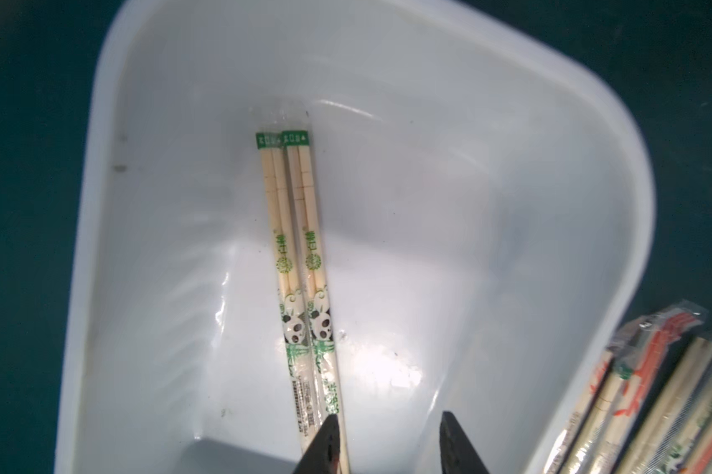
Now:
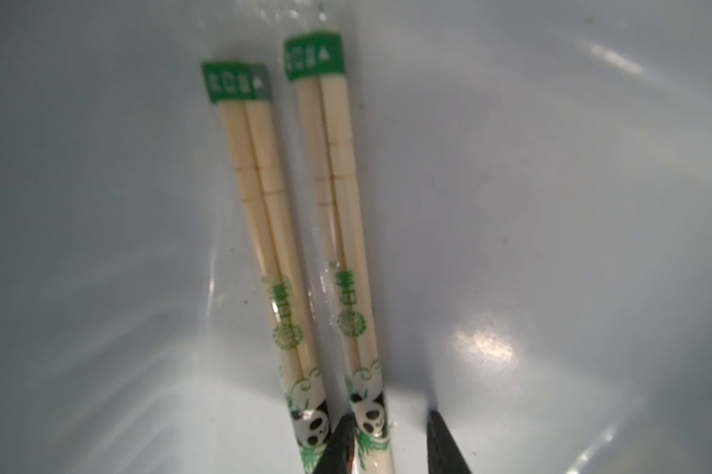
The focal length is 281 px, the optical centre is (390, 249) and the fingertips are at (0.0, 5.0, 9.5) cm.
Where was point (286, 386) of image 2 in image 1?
[281, 295]
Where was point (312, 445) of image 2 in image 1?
[295, 342]
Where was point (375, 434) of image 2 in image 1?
[327, 339]
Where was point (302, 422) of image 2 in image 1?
[289, 323]
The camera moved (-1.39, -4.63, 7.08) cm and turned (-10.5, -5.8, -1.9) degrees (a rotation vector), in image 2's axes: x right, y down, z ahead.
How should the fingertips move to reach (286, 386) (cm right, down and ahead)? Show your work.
Same point in image 1: (281, 295)
Lens distortion: small
With the camera's turn undone = (281, 295) rotated by (10.5, 5.8, 1.9) degrees = (313, 239)
Parallax in y = 239 − 386 = -147 px
Pixels from centre = 239 − 249 = -10 px
Depth = (focal length × move down − pixels from centre × move ahead) / parallax = (281 × (-4.63) − (-10) × 7.08) / (-147) = (-1301.03 − (-70.8)) / (-147) = -1230.23 / (-147) = 8.4 cm
Right of the camera ≈ -3.1 cm
Down from the camera ≈ 3.8 cm
From the fingertips = (right, down, depth) − fingertips = (-3.1, 3.8, 8.4) − (0.0, 5.0, 9.5) = (-3.1, -1.2, -1.1) cm
Between the fingers? maybe
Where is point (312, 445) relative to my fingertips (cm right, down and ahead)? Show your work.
Same point in image 1: (295, 342)
Lens distortion: small
With the camera's turn undone = (295, 342) rotated by (10.5, 5.8, 1.9) degrees = (327, 283)
Parallax in y = 283 − 445 = -162 px
Pixels from centre = 283 − 249 = 34 px
Depth = (focal length × move down − pixels from centre × move ahead) / parallax = (281 × (-4.63) − 34 × 7.08) / (-162) = (-1301.03 − 240.72) / (-162) = -1541.75 / (-162) = 9.5 cm
Right of the camera ≈ -2.6 cm
Down from the camera ≈ 6.2 cm
From the fingertips = (right, down, depth) − fingertips = (-2.6, 6.2, 9.5) − (0.0, 5.0, 9.5) = (-2.6, 1.2, 0.0) cm
Between the fingers? maybe
